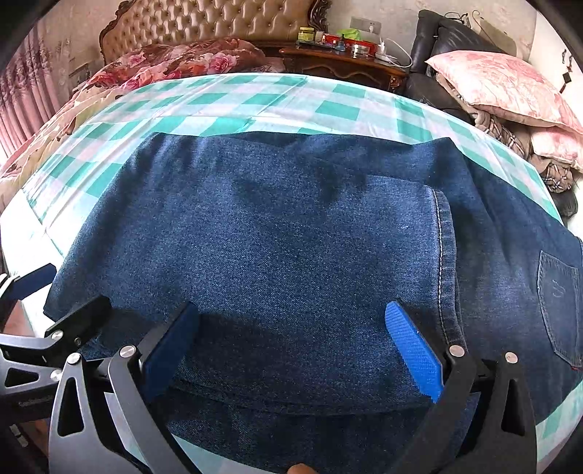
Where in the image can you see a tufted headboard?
(210, 26)

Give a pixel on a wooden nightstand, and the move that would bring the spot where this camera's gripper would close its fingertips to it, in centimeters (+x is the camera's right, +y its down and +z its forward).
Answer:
[347, 61], offset (23.6, -82.3, 59.4)

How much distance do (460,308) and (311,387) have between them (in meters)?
0.10

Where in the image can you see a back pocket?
(556, 292)

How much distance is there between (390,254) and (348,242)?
27 millimetres

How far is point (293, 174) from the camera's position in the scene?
0.16 metres

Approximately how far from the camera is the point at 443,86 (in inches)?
20.95

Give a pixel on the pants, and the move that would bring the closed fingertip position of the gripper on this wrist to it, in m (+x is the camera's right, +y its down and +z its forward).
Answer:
(292,255), offset (-0.001, -0.029, -0.001)

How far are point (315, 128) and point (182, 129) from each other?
0.568 ft

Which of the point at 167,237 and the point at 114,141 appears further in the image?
the point at 114,141

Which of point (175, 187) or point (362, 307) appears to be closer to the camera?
point (362, 307)

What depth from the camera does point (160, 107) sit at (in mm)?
317

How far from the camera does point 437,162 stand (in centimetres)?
18.1

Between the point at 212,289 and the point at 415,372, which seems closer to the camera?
the point at 415,372

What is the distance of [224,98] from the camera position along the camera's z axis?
30.7 cm

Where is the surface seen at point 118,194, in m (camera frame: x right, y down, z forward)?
(-0.150, -0.042, 0.148)

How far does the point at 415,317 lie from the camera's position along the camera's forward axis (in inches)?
3.42

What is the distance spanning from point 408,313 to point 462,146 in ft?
1.07

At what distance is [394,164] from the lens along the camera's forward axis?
7.20 inches

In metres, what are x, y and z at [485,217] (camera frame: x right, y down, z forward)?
(0.178, -0.023, 0.149)

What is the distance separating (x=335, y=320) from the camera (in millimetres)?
108
